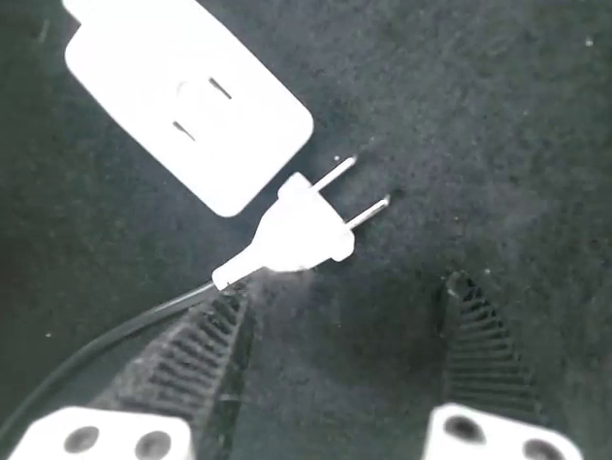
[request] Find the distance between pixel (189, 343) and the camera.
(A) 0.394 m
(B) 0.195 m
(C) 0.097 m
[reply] C
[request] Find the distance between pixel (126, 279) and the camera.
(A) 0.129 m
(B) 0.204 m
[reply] A
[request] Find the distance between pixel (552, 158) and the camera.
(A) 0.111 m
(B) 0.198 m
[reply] A
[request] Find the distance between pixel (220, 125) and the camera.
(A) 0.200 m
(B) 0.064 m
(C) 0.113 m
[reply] C
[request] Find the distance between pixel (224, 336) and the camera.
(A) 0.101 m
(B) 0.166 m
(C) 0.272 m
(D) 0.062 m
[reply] A
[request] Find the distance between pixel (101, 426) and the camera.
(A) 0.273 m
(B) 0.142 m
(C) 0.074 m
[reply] C
